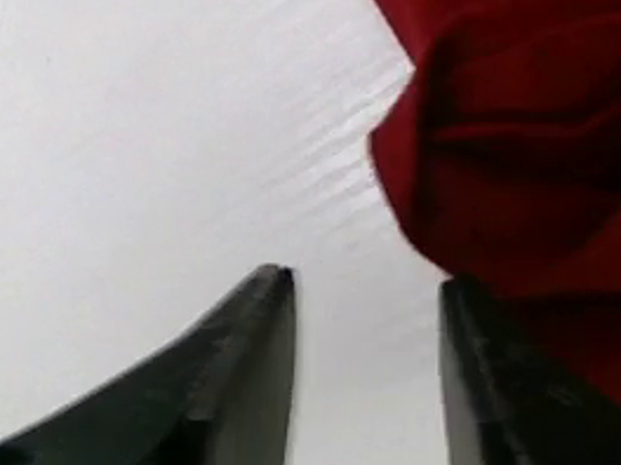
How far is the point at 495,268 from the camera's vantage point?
5.98 inches

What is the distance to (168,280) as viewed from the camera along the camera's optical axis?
23.2 cm

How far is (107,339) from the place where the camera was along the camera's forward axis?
0.811 feet

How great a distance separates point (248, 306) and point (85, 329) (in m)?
0.136

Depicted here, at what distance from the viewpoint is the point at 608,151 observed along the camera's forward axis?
147 millimetres

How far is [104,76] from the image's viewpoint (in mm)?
222

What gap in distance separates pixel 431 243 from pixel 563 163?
2.7 cm

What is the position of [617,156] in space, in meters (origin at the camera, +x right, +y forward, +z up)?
(0.051, 0.147, 0.013)

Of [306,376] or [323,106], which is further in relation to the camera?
[306,376]

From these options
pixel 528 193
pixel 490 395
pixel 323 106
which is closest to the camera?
pixel 490 395

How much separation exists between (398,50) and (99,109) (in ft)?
0.262

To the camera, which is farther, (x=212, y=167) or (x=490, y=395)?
(x=212, y=167)

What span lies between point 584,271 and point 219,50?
10.2 cm

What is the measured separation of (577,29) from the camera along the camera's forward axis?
0.463 feet

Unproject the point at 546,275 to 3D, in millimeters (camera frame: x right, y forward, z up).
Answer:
(38, 144, -7)

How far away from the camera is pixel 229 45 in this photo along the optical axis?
203mm

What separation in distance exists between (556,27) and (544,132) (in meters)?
0.017

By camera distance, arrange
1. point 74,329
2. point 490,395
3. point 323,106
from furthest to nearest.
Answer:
point 74,329 > point 323,106 > point 490,395

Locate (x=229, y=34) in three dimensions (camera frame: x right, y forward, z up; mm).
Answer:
(-17, 202, 44)

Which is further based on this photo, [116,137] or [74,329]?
[74,329]

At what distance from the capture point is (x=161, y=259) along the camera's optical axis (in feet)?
0.757

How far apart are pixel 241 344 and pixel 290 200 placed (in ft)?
0.332

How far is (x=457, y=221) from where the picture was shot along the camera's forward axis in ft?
0.516
